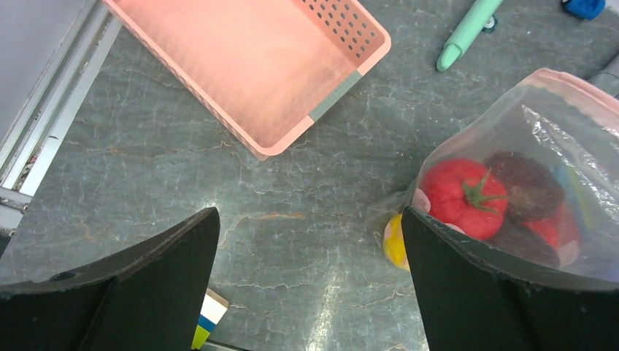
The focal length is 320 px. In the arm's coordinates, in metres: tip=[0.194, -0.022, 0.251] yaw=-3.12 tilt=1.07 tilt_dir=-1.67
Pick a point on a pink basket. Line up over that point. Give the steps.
Pink basket: pixel (269, 58)
Where the gripper would land: (271, 226)
Offset right in the image: about -0.006 m
Offset up in the image: about 0.219 m
Image right, in the arm's axes = (cos(yaw), sin(yaw)) = (cos(-3.12), sin(-3.12)) = (-1.000, -0.022)
Image up, in the arm's axes = (-sin(yaw), cos(yaw)) = (0.022, -1.000)
Move = offset right * image right + offset up * image up = -0.006 * (-1.000, -0.022) + 0.219 * (0.022, -1.000) = (0.011, -0.219) m
Target = tip + move = (0.194, -0.022) + (0.011, -0.219) = (0.205, -0.241) m
Distance to move = sqrt(0.011^2 + (-0.219)^2) = 0.219 m
Already lined up (within 0.02 m)? 0.219 >= 0.02, so no
